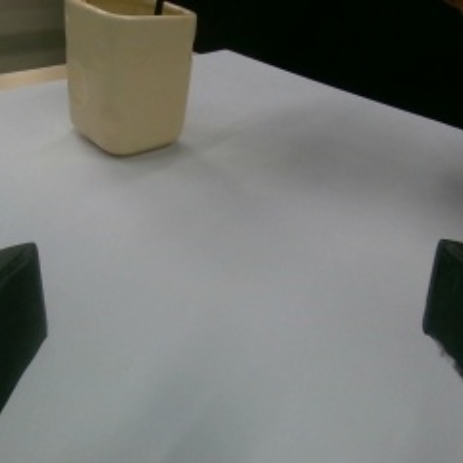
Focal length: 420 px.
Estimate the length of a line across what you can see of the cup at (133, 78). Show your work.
True span ~ 9.8 cm
Endpoints: (68, 78), (190, 78)
Apparent span = 190 - 68 = 122 px
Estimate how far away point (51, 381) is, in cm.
18.4
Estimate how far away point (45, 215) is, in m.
0.277
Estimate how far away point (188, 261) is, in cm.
26.0
